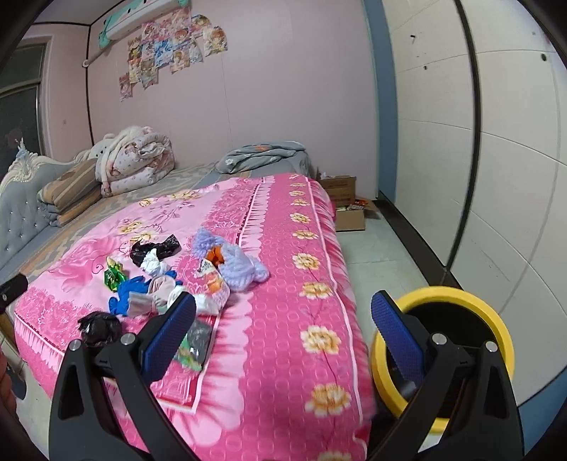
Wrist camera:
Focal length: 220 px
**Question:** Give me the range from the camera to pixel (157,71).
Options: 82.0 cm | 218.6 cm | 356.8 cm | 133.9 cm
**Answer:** 133.9 cm

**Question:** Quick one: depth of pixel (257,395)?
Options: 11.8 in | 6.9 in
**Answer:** 6.9 in

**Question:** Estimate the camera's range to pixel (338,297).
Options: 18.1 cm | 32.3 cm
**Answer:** 32.3 cm

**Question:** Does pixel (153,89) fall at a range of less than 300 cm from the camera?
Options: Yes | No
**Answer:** Yes

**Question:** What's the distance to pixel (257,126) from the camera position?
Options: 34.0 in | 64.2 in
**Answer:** 64.2 in

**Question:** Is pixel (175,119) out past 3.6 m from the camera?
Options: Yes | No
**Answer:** No

